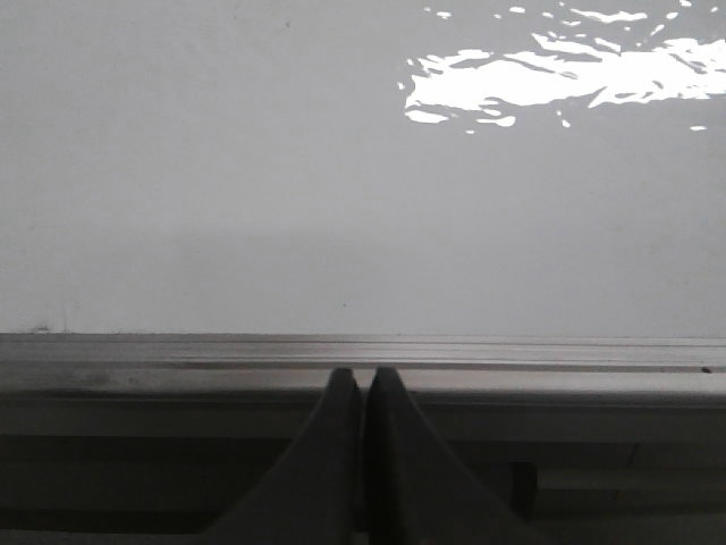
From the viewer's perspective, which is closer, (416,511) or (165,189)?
(416,511)

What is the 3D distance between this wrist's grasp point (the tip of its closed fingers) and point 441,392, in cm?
7.0

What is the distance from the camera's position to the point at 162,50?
8.20 inches

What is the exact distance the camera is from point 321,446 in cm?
8.2

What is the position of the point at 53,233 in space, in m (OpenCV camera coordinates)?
(-0.109, -0.006, 0.199)

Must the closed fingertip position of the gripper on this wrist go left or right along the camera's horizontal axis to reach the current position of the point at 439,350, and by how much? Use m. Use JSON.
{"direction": "right", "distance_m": 0.026}

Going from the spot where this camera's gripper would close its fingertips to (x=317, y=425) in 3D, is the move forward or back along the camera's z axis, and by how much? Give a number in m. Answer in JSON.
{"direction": "back", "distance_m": 0.028}

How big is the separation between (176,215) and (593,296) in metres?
0.15

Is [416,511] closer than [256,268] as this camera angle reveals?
Yes

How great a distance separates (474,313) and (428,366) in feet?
0.08

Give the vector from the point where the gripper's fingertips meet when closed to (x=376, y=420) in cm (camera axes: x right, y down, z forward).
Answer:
(0.2, -0.5, -2.4)

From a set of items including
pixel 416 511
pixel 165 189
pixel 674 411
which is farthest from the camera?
pixel 165 189

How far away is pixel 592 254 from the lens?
191mm

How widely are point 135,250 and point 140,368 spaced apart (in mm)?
41

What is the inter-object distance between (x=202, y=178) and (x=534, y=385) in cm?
13.3

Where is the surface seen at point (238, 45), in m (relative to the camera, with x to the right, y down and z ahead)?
(-0.046, -0.075, 0.208)

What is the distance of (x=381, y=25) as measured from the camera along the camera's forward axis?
207 millimetres

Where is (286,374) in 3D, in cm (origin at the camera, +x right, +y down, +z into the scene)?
(-2.5, 4.1, 18.4)

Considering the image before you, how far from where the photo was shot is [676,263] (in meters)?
0.19

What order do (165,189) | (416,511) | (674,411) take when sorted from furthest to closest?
(165,189) > (674,411) > (416,511)

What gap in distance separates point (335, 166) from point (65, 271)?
0.10 meters

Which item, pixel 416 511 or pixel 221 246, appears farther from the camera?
pixel 221 246

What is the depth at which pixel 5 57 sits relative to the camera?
0.21 meters

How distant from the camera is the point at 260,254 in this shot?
0.20m

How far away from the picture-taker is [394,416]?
0.09 m

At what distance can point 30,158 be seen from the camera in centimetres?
20.4

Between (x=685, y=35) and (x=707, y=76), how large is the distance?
1.7 cm
